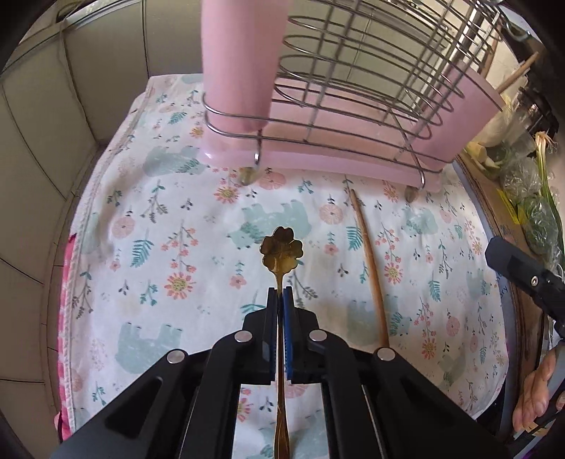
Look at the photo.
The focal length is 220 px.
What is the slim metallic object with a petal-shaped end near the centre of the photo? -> It is a gold-coloured spoon with a bowl shaped like a flower.
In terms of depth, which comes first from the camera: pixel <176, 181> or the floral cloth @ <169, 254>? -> The floral cloth @ <169, 254>.
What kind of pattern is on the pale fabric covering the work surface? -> The fabric is printed with small flowers, leafy sprigs and blue-green animal-like silhouettes.
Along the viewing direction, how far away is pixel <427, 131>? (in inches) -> 6.3 inches.
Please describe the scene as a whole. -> A black gripper reaches over a surface covered with a patterned cloth, on which a spoon and a slender brown stick are visible. A pink dish rack with metal wire stands at the far side. Part of a person's hand appears at the right edge, near some clear plastic wrapping.
